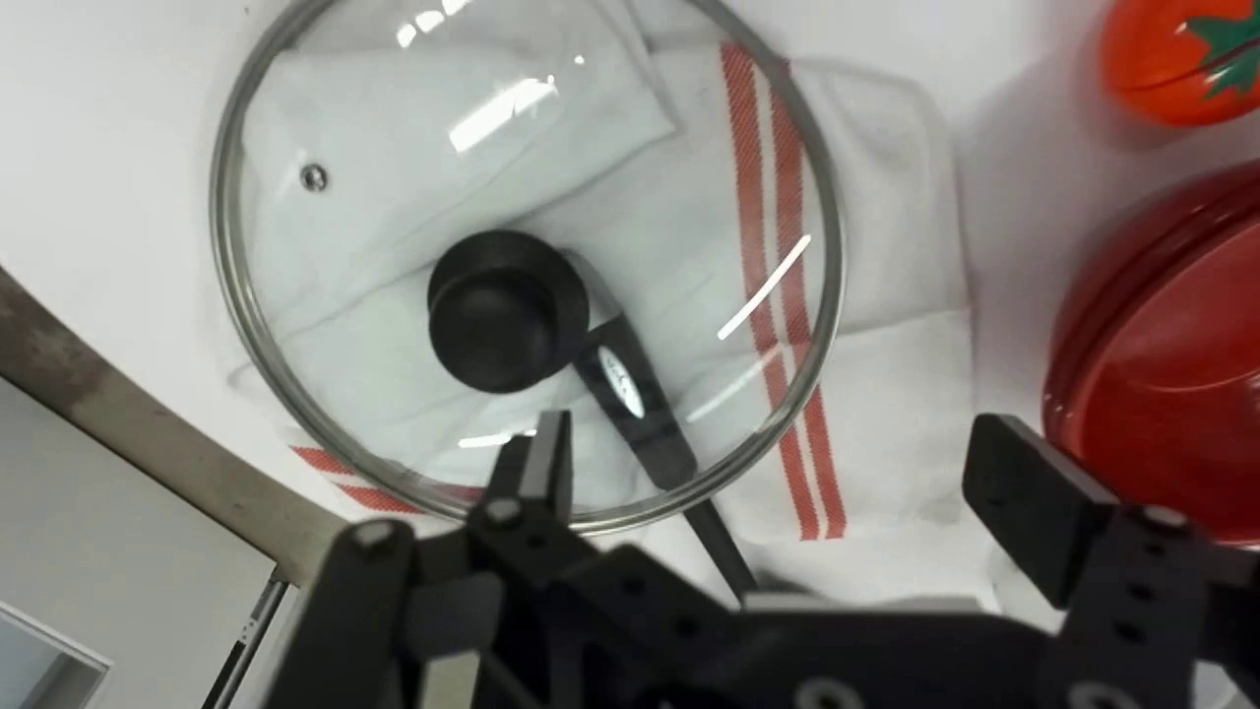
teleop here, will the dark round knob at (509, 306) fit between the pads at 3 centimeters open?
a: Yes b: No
b
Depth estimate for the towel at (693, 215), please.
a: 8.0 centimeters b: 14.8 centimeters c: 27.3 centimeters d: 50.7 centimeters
c
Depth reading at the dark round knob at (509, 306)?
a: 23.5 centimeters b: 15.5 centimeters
a
